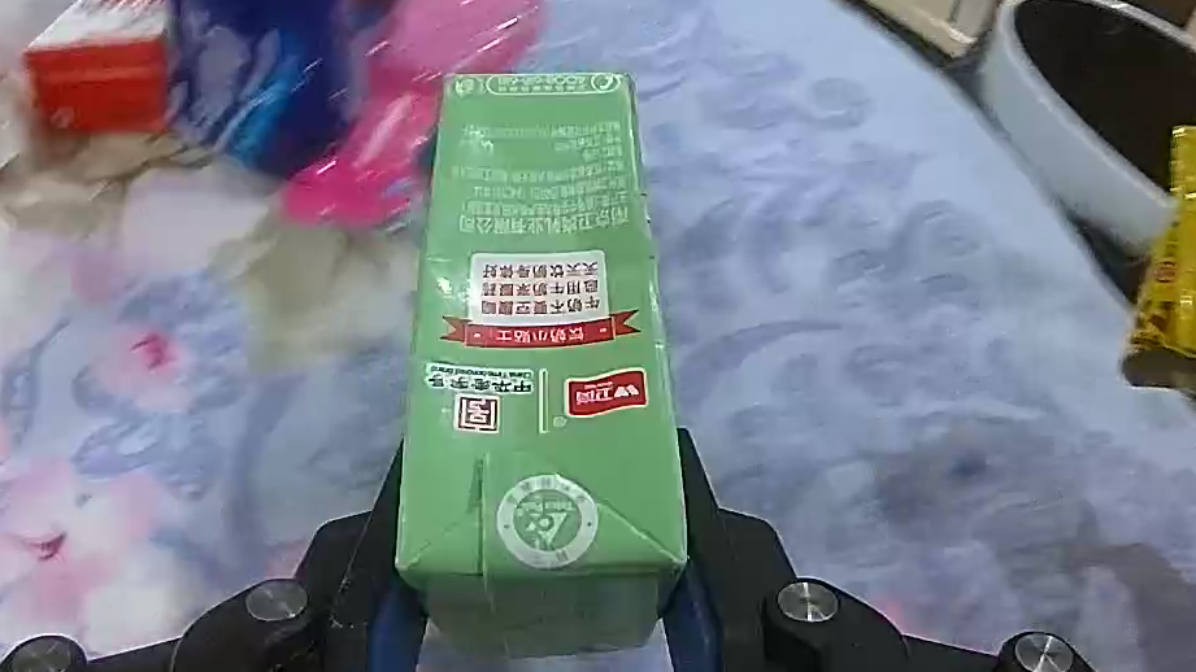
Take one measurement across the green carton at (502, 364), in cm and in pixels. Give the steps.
Actual size ≈ 3.3 cm
Endpoints: (411, 364), (666, 364)
Apparent size = 666 - 411 = 255 px
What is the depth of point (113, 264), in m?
0.175
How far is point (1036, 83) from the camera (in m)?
0.253
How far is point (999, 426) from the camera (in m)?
0.171
